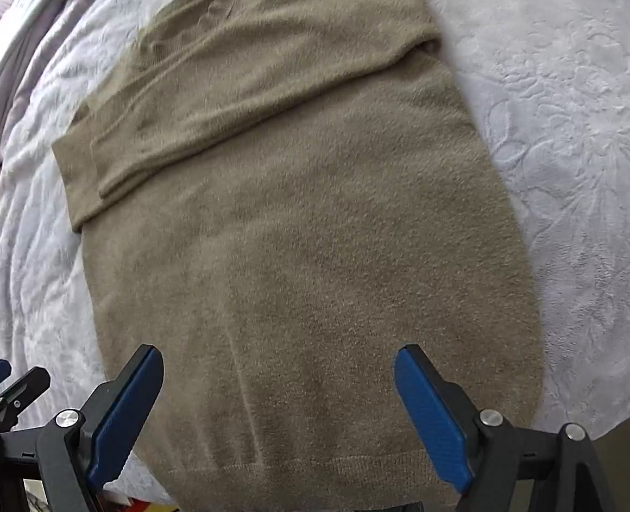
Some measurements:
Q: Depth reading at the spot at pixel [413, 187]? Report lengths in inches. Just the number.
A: 8.7
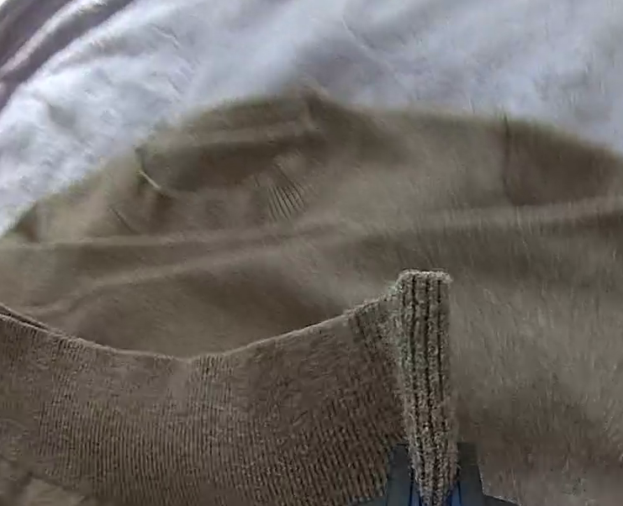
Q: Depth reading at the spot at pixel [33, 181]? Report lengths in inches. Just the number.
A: 16.5
